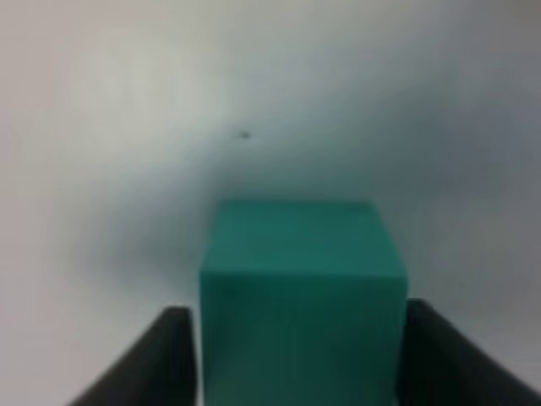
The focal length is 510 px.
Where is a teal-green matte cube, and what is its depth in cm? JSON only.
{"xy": [305, 282], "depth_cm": 10.2}
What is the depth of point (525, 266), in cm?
12.9
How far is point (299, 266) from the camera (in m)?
0.103
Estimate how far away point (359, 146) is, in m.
0.120
